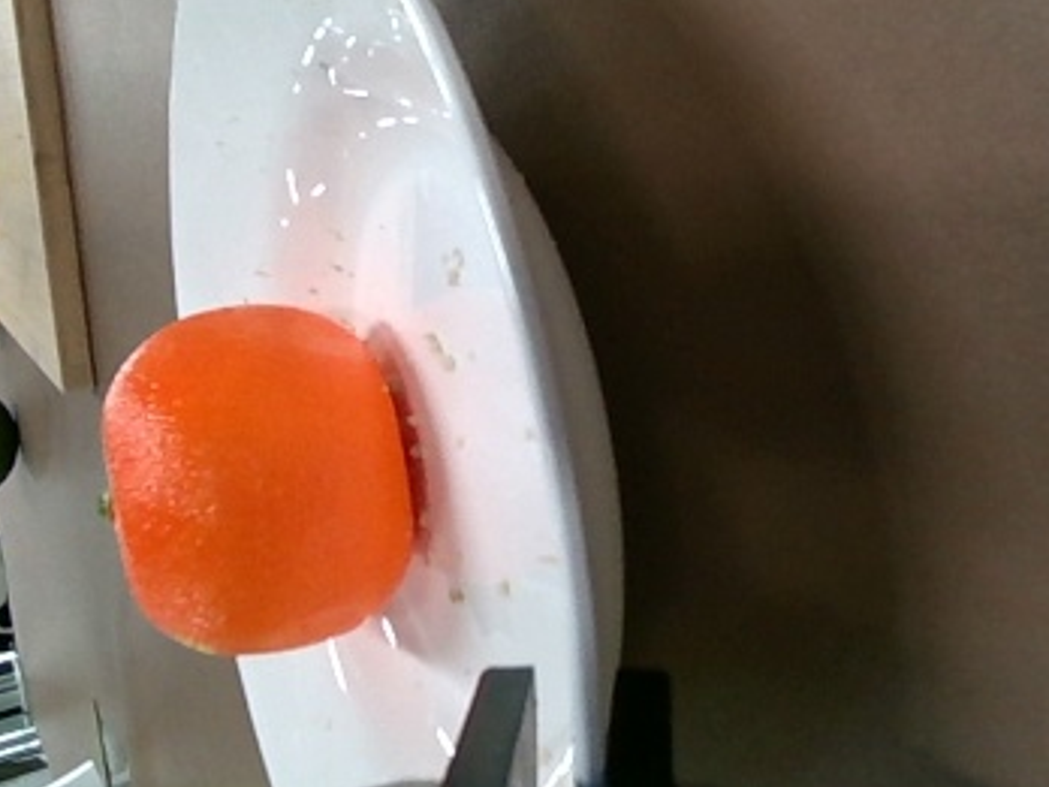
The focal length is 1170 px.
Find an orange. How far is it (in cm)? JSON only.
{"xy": [257, 477], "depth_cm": 21.0}
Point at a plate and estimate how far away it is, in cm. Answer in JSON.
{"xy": [281, 43], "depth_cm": 23.1}
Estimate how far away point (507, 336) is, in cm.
19.8
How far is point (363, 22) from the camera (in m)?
0.21
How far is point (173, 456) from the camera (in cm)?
21.1
